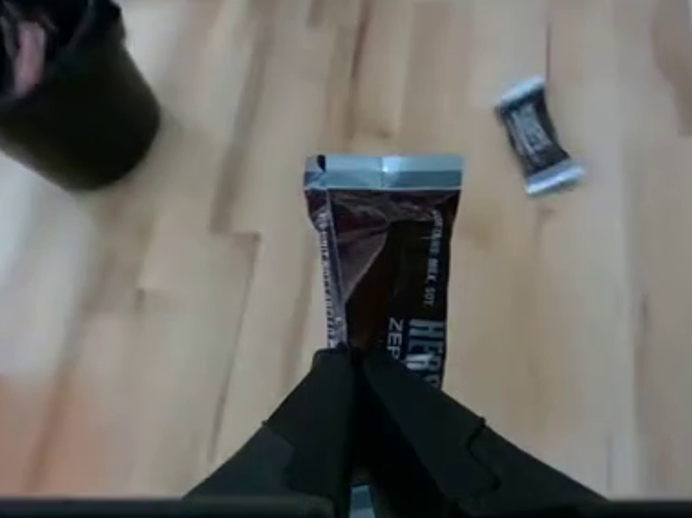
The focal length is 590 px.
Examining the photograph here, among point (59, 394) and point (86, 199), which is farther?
point (86, 199)

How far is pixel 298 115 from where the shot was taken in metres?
0.44

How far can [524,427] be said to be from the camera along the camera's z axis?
0.997 feet

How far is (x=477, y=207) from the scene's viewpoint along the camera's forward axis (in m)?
0.37

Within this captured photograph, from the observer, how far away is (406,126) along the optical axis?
40.9cm

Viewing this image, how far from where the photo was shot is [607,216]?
0.34 meters

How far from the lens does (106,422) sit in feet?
1.21

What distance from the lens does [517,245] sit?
0.35 metres

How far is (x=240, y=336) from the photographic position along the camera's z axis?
37.0cm

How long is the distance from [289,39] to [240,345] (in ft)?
0.85

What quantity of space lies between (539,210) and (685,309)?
92mm

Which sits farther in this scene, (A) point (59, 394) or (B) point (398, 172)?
(A) point (59, 394)

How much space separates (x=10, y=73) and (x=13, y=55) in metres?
0.01

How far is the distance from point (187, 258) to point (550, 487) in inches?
14.71

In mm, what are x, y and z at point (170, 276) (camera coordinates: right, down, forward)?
(-123, 12, 406)

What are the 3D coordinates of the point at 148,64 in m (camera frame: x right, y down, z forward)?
(-0.175, -0.172, 0.515)

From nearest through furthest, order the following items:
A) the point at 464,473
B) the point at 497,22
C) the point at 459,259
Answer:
the point at 464,473 → the point at 459,259 → the point at 497,22

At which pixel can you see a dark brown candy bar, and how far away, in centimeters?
[387,258], 11.3 centimeters
